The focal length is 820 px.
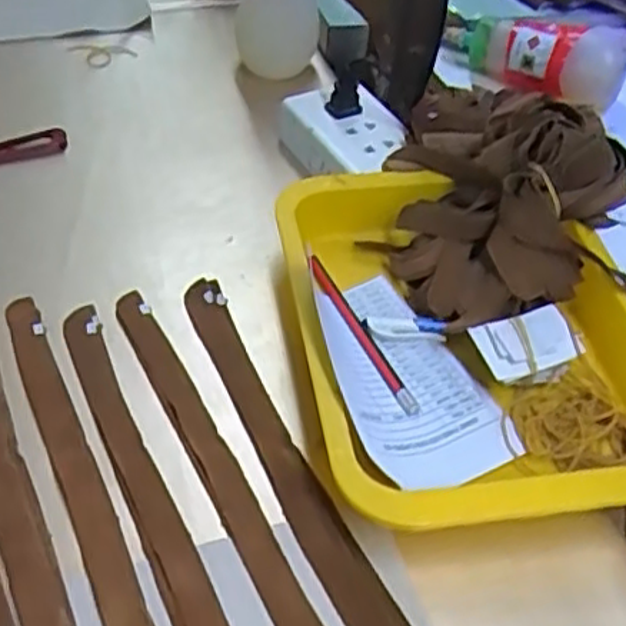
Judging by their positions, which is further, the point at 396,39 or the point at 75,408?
the point at 396,39

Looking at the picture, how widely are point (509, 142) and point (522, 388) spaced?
0.155 metres

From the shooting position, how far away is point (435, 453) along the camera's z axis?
442mm

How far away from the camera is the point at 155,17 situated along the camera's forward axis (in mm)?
730

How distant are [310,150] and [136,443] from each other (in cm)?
26.9

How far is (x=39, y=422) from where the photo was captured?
43.6 cm

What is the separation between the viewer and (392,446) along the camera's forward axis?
434mm

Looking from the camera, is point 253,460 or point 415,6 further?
point 415,6

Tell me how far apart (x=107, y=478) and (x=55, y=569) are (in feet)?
0.170

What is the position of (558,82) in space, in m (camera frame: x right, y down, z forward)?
(0.206, -0.194, 0.683)

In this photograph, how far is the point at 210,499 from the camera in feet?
1.362

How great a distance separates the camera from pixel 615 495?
395 millimetres

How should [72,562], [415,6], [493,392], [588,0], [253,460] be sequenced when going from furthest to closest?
[588,0] > [415,6] > [493,392] > [253,460] > [72,562]

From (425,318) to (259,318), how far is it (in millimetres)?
102

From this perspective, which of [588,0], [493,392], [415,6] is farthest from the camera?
[588,0]

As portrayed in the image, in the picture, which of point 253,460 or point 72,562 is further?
point 253,460

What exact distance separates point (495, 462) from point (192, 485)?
0.161m

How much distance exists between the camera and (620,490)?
0.396m

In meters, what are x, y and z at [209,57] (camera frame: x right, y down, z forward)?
(-0.093, -0.229, 0.718)

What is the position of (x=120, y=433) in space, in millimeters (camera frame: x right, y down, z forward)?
(-103, 65, 439)

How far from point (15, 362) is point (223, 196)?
19.1cm

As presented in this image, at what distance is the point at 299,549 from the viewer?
40.3 cm

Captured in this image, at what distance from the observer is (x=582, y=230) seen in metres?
0.519
